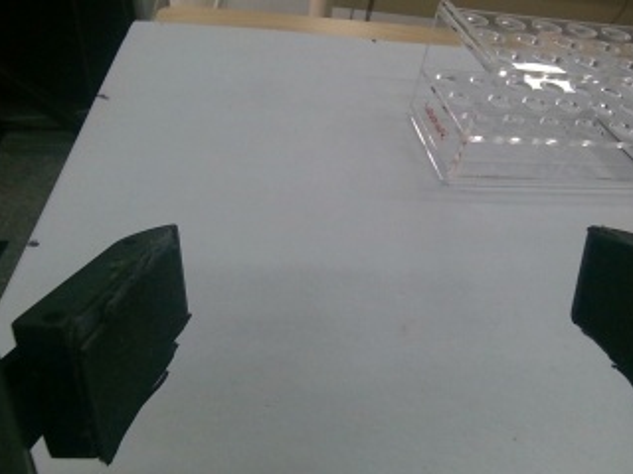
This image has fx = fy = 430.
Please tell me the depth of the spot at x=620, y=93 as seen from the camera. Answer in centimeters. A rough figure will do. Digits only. 22
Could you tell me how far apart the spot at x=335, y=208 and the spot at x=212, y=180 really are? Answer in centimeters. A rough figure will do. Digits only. 7
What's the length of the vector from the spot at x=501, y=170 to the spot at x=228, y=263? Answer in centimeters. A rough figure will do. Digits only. 18
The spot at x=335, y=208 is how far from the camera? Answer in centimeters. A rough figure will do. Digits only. 22
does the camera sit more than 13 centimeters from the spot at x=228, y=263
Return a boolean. true
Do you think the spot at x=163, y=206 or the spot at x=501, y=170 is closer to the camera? spot at x=163, y=206
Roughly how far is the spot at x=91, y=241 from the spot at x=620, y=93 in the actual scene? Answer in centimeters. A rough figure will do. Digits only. 27
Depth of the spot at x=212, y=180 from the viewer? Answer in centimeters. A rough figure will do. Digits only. 23
